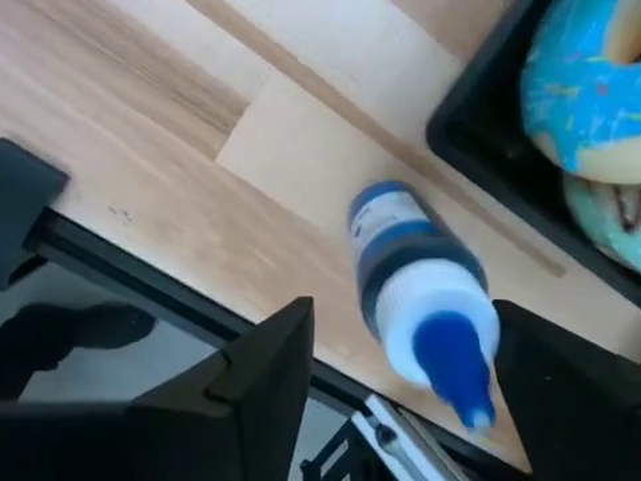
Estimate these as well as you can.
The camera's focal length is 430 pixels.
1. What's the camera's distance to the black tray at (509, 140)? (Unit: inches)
Roughly 6.5 inches.
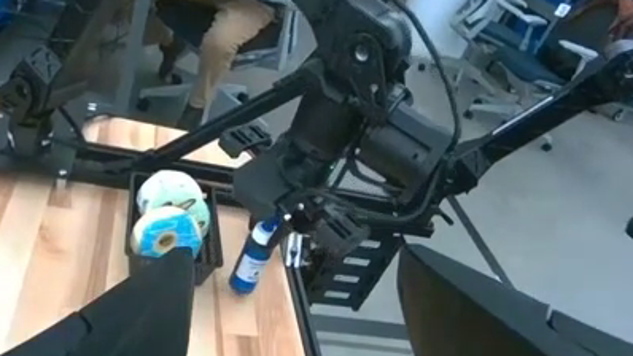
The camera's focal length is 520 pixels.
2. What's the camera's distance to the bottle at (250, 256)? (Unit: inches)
Roughly 23.7 inches.
